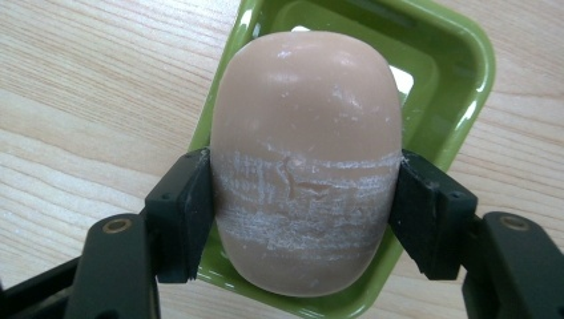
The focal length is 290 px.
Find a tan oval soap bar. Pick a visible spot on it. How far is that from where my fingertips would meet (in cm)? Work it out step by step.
Where the fingertips would meet: pixel (304, 181), depth ≈ 11.2 cm
Tan oval soap bar: pixel (306, 145), depth ≈ 7.7 cm
Ahead = object depth - fingertip depth = 7.7 - 11.2 = -3.5 cm
Right of the fingertips ≈ -0.2 cm
Down from the fingertips ≈ -1.2 cm
Distance = sqrt(ahead^2 + right^2 + down^2) = sqrt((-3.5)^2 + (-0.2)^2 + (-1.2)^2) = 3.7 cm
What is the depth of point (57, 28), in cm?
13.3
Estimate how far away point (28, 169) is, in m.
0.147
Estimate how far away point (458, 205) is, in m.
0.069
